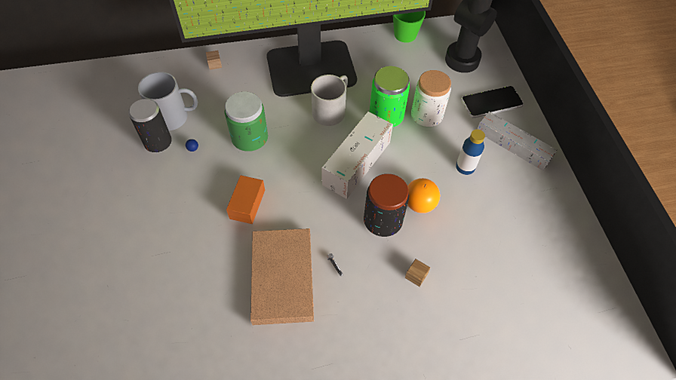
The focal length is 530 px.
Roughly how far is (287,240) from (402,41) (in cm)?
68.7

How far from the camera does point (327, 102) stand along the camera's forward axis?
4.030ft

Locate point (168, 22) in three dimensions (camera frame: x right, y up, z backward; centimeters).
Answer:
(-50.0, 49.3, -156.1)

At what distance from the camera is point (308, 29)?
1.293 m

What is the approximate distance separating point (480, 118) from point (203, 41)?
88.4 centimetres

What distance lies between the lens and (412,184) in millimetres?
1141

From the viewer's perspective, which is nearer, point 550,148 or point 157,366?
point 157,366

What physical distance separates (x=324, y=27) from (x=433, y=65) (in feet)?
1.466

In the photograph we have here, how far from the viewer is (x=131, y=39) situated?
1585 mm

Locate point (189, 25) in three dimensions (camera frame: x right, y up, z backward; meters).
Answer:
(-0.336, 0.374, -1.199)

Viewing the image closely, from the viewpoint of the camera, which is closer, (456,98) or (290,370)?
(290,370)

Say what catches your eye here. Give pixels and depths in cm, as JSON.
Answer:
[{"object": "bottle", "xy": [471, 152], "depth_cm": 115.9}, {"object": "monitor", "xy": [284, 14], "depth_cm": 123.0}, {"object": "box", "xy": [281, 277], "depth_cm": 105.6}, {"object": "mug", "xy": [169, 103], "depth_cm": 121.4}]

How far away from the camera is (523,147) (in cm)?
123.0

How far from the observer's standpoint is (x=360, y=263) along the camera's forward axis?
110.8cm

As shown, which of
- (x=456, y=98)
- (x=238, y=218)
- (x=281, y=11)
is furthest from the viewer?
(x=456, y=98)

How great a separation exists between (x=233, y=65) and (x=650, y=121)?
195.5 cm

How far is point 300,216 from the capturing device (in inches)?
45.84

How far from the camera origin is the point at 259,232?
1.107 meters
